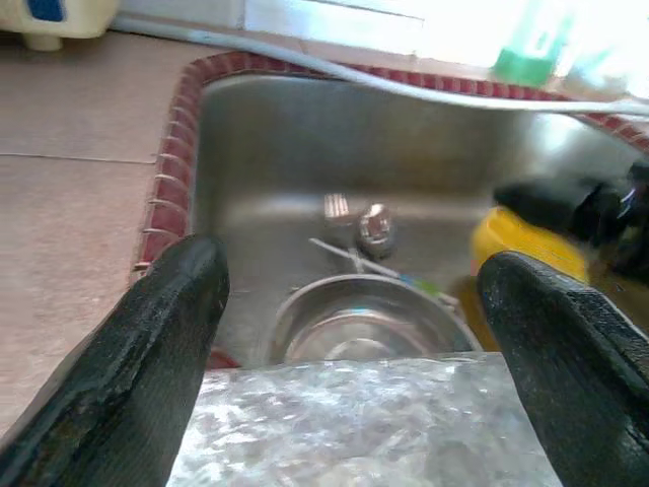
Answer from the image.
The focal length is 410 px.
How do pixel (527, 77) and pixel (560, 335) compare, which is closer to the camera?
pixel (560, 335)
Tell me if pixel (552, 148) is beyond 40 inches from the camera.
no
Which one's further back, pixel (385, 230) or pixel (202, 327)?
pixel (385, 230)
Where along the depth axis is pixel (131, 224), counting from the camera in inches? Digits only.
6.7
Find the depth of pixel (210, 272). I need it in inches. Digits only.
3.5
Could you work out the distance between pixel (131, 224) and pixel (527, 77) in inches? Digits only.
17.6
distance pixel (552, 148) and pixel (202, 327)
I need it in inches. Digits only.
18.4
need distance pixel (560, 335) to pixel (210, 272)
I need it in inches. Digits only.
2.8
